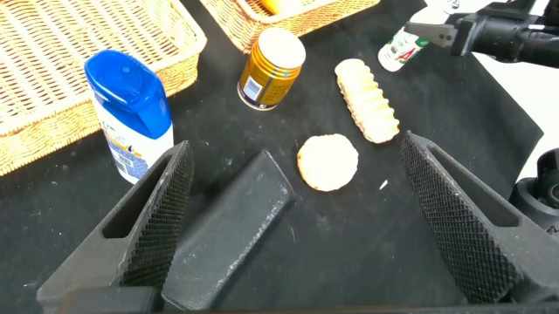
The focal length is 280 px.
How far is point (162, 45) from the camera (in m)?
0.366
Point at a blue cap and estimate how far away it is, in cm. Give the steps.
Pixel: (127, 86)
Endpoints: (111, 113), (149, 70)
Span in the image = √((149 − 111)² + (113 − 70)²) = 57 px
Real span ≈ 3.6 cm
Distance from the camera = focal length × real span ÷ span in the image = 280 × 3.6 ÷ 57 = 17.7 cm
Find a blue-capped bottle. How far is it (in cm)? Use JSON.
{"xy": [131, 105], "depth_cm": 16.6}
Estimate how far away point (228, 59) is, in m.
0.405
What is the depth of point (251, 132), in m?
0.374
